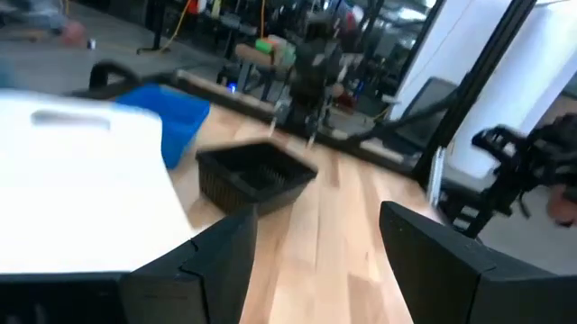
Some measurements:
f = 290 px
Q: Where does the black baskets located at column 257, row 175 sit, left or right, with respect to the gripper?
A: left
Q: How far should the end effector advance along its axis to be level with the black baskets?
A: 0.359 m
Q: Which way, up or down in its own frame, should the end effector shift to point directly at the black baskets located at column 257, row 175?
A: down
